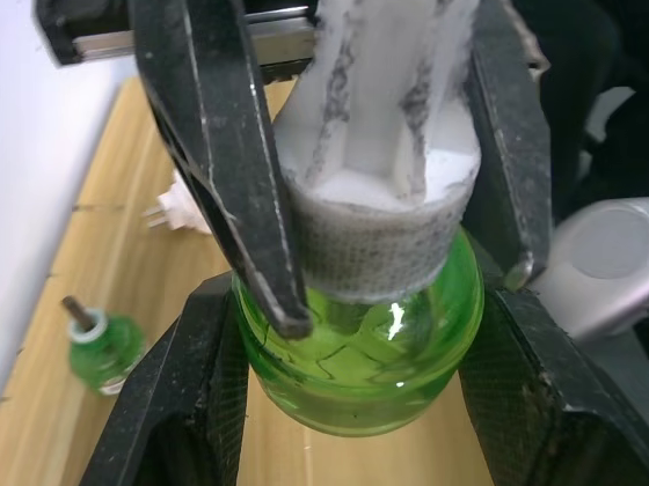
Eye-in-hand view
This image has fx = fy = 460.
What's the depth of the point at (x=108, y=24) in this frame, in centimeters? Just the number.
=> 7.7
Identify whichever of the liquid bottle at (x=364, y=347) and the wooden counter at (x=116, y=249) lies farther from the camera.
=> wooden counter
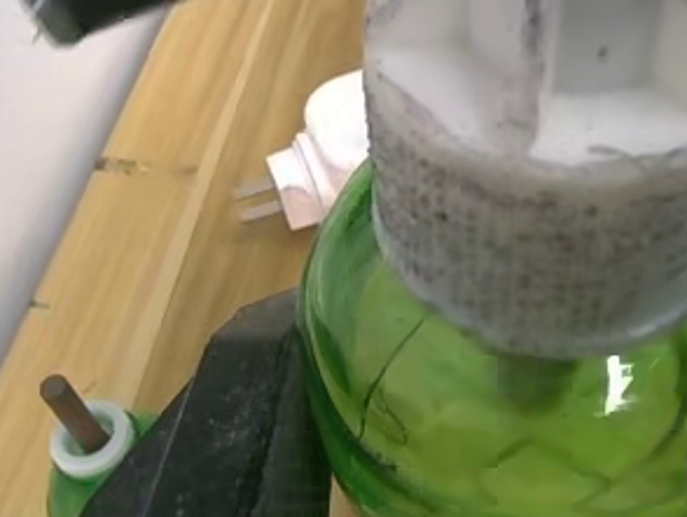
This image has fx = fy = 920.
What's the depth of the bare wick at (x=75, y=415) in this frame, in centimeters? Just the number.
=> 23.9
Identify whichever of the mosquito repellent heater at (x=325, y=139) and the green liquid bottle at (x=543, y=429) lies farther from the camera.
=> mosquito repellent heater
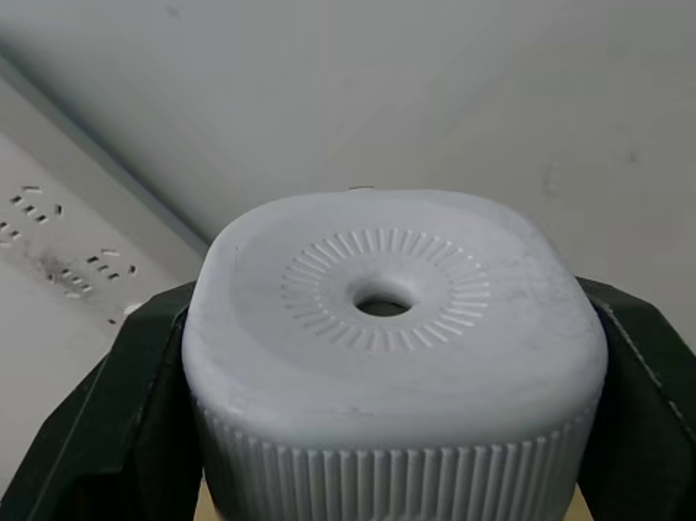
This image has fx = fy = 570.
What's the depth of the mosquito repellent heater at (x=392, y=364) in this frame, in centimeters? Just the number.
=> 6.7
